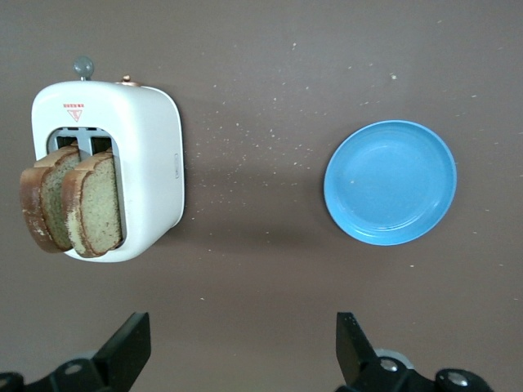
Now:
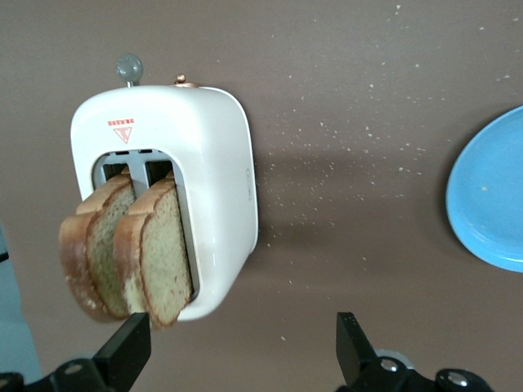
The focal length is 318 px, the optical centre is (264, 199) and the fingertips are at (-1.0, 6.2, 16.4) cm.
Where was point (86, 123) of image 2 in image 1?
[45, 103]
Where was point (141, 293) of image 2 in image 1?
[79, 223]
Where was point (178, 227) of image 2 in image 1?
[113, 187]
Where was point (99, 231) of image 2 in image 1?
[50, 181]
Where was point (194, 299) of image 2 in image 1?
[121, 244]
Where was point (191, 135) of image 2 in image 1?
[128, 121]
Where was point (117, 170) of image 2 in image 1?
[67, 142]
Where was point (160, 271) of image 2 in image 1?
[94, 214]
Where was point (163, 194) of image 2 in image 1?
[102, 160]
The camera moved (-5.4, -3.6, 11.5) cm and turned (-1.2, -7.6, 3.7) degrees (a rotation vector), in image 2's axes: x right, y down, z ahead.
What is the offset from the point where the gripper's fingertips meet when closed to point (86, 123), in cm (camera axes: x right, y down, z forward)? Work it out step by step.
In image 1: (45, 103)
Lens distortion: small, but the parallax is too slight for a reliable depth
Estimated depth ≈ 26.3 cm
Right of the camera ≈ -14.9 cm
Down from the camera ≈ -6.4 cm
From the fingertips = (right, down, depth) - fingertips = (-14.9, -6.4, 26.3) - (-1.0, 6.2, 16.4) = (-13.9, -12.6, 9.9) cm
Is that point where the fingertips would close? no
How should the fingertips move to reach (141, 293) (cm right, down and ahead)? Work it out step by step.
In image 1: (79, 223)
Lens distortion: small
Corrected for the turn = (79, 223) rotated by (1.2, 7.6, -3.7) degrees = (133, 225)
Shift in y = 225 - 293 = -68 px
Pixels from centre = 225 - 199 = 26 px
Depth = (focal length × move down - pixels from centre × move ahead) / shift = (318 × (-3.6) - 26 × 11.5) / (-68) = (-1144.8 - 299) / (-68) = -1443.8 / (-68) = 21.2 cm
Right of the camera = (x - centre x) × depth / focal length = (141 - 264) × 21.2 / 318 = -8.2 cm
Down from the camera = (y - centre y) × depth / focal length = (293 - 199) × 21.2 / 318 = 6.3 cm
From the fingertips = (right, down, depth) - fingertips = (-8.2, 6.3, 21.2) - (-1.0, 6.2, 16.4) = (-7.2, 0.1, 4.8) cm
Is that point where the fingertips would close? no
